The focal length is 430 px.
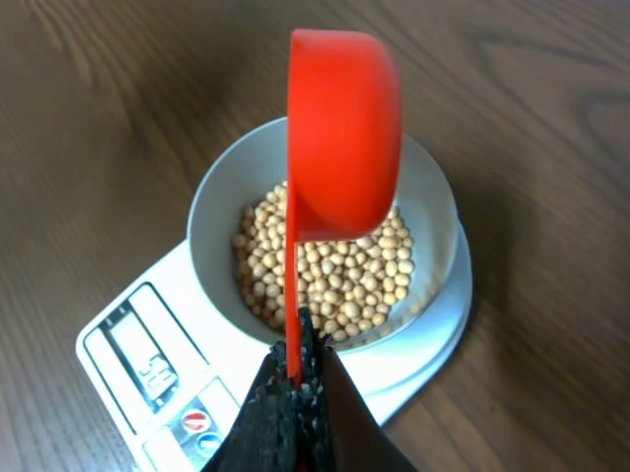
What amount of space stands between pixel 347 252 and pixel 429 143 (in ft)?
0.417

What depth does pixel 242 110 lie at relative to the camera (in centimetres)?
32.8

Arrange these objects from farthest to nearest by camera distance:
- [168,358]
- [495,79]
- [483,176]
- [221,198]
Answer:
[495,79] > [483,176] > [168,358] > [221,198]

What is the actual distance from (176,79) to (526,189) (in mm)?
280

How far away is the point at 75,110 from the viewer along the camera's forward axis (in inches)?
13.59

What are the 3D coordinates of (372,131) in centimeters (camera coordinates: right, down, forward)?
(1.4, -2.5, 10.4)

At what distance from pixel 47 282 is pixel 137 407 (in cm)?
11.9

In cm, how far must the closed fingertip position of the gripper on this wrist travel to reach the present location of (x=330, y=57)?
8.2

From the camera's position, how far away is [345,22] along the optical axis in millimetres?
356

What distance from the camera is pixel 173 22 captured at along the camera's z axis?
378 mm

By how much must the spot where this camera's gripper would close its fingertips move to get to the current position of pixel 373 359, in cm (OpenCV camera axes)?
(3.4, 2.5, 11.3)

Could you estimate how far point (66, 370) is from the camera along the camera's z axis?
255 mm

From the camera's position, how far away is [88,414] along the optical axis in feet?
0.800

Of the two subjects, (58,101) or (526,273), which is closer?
(526,273)

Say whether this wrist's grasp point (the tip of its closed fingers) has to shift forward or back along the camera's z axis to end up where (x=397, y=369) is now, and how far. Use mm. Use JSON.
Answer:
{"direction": "forward", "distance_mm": 112}

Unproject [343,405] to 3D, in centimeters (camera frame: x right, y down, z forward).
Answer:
(0.4, 2.7, 6.8)

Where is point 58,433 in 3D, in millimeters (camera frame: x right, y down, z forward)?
(-152, 117, 241)

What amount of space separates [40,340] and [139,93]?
207 mm

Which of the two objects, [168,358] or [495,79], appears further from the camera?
[495,79]

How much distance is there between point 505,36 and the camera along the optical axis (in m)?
0.334

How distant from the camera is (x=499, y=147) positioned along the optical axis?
0.294 meters

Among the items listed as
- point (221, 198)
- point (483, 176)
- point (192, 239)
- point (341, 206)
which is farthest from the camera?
point (483, 176)

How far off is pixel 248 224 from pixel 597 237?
0.207 metres

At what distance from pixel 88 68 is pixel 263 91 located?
0.167 metres

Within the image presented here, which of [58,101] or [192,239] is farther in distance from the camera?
[58,101]

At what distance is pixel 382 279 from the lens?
0.215 meters

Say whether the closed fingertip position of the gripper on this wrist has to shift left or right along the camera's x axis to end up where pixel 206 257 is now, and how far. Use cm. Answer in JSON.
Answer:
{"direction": "left", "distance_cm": 4.5}
